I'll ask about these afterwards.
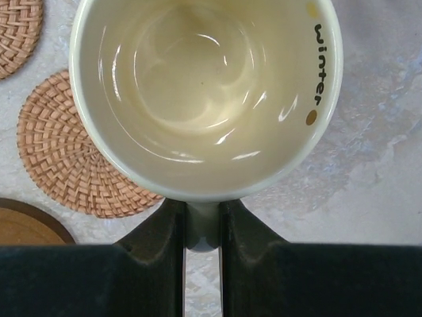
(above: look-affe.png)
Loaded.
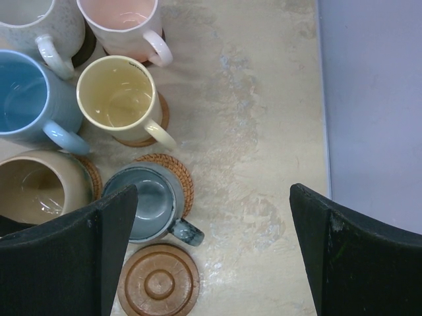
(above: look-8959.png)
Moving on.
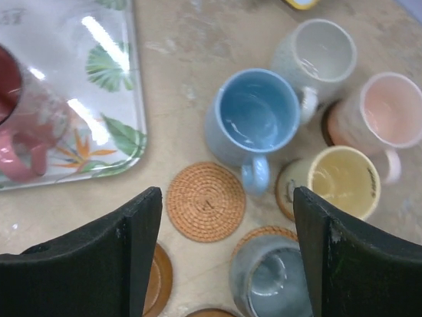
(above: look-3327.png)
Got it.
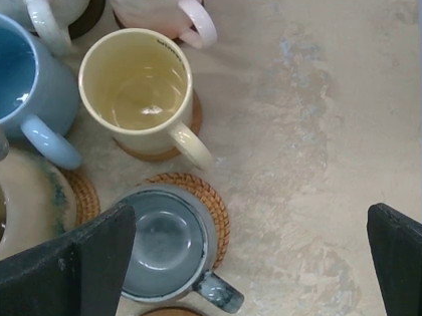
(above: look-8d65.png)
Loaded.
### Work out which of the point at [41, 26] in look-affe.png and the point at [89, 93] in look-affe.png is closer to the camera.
The point at [89, 93] in look-affe.png is the nearer one.

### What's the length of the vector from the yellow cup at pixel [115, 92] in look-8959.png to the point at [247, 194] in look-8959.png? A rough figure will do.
About 229 mm, straight-line.

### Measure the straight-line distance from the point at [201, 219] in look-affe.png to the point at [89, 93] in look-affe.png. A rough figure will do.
I'd say 59 mm.

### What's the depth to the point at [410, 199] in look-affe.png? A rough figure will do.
I'd say 260 mm.

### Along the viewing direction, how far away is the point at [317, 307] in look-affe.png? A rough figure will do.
About 31 mm from the camera.

